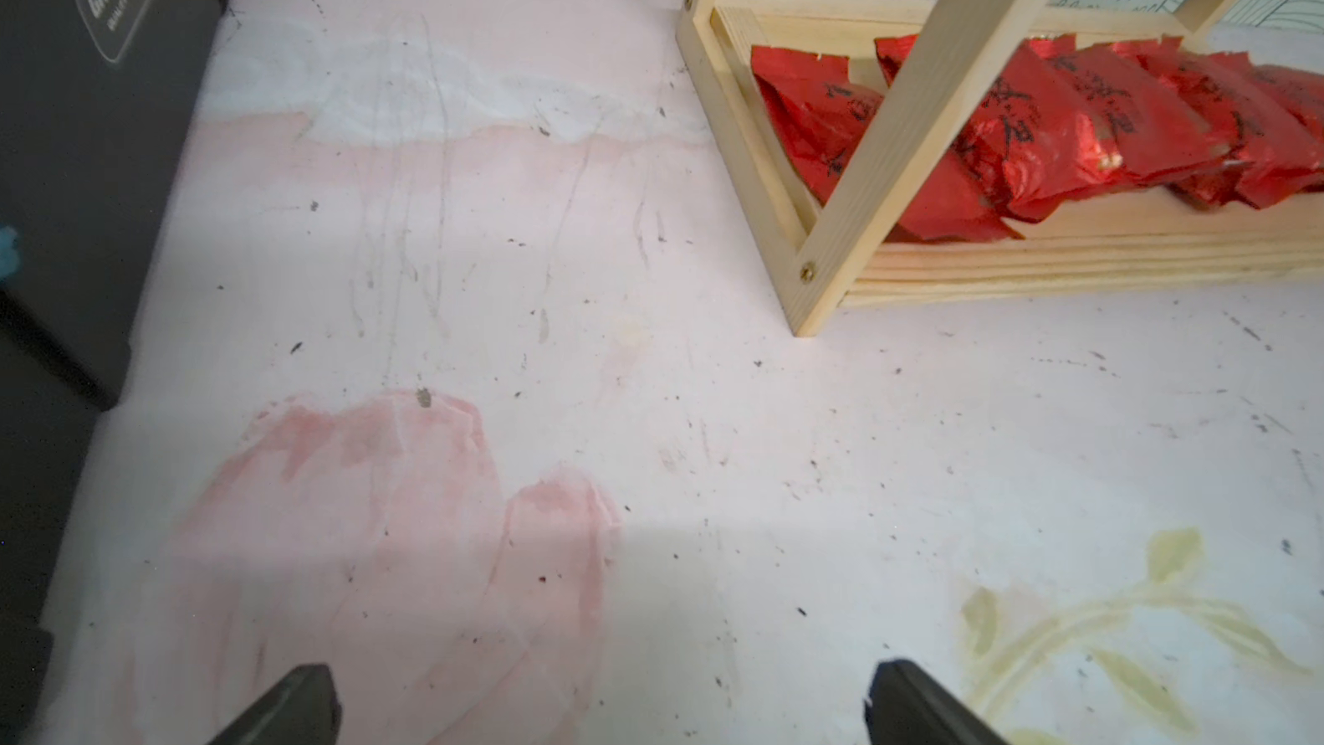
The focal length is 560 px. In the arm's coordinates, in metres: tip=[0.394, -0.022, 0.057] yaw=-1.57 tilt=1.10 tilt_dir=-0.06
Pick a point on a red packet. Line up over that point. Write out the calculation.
Red packet: pixel (1168, 143)
Going straight down, the gripper lands at: (584, 727)
Offset right in the image ≈ 0.215 m
Offset up in the image ≈ 0.175 m
Image right, in the arm's axes = (cos(yaw), sin(yaw)) = (cos(-1.57), sin(-1.57)) = (0.001, -1.000)
Image up, in the arm's axes = (-sin(yaw), cos(yaw)) = (1.000, 0.001)
Move = offset right × image right + offset up × image up = 0.215 × (0.001, -1.000) + 0.175 × (1.000, 0.001) = (0.175, -0.215) m
Target = tip + move = (0.394, -0.022) + (0.175, -0.215) = (0.569, -0.237) m
Distance to move = √(0.175² + (-0.215)²) = 0.277 m
Lined up to begin with (within 0.02 m)? 0.277 ≥ 0.02, so no
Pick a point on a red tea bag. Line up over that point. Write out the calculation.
Red tea bag: pixel (822, 108)
Going straight down, the gripper lands at: (584, 727)
Offset right in the image ≈ 0.081 m
Offset up in the image ≈ 0.177 m
Image right, in the arm's axes = (cos(yaw), sin(yaw)) = (cos(-1.57), sin(-1.57)) = (0.001, -1.000)
Image up, in the arm's axes = (-sin(yaw), cos(yaw)) = (1.000, 0.001)
Move = offset right × image right + offset up × image up = 0.081 × (0.001, -1.000) + 0.177 × (1.000, 0.001) = (0.177, -0.081) m
Target = tip + move = (0.394, -0.022) + (0.177, -0.081) = (0.571, -0.103) m
Distance to move = √(0.177² + (-0.081)²) = 0.195 m
Lined up to begin with (within 0.02 m)? 0.195 ≥ 0.02, so no
